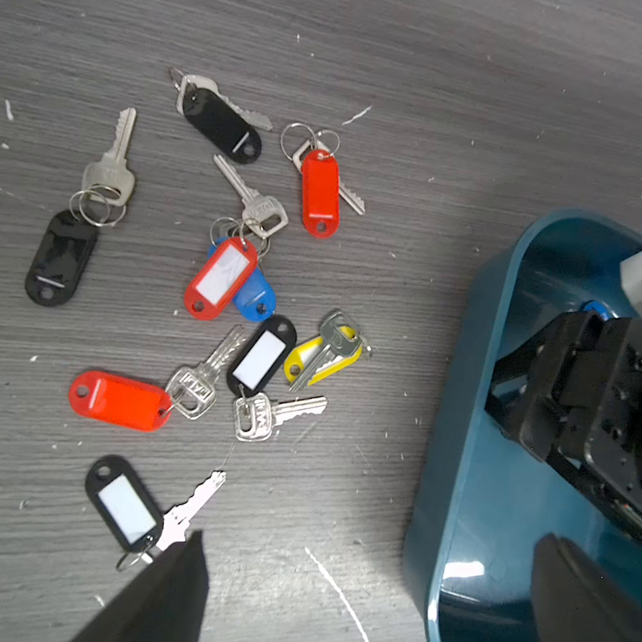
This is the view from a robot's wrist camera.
- From what the wrist cam shows, up or down to be dead-on the red tag at <321, 215>?
= up
- To center the gripper on the bare silver key at <106, 171>, go left or right?
= left
- How big is the sideways gap from the hand to the red-tagged key at <110, 398>, and which way (millimetres)? Just the number. Count right as positive.
= -127
- Work out how far left or right the red tag at <321, 215> is from the claw. In millimetres, please. Just the number. Positive means right.
= -22
- Estimate how much forward motion is left before the fingertips draw even with the red-tagged key at <110, 398>. In millimetres, please. Just the number.
= 119
- What's the approach-axis offset to the red tag at <321, 215> from the fingertips (millimetres)? Just the number.
= 199
- Is the bare silver key at <106, 171> still farther away than 340mm along the line the tool tip is pointing? Yes or no?
= no
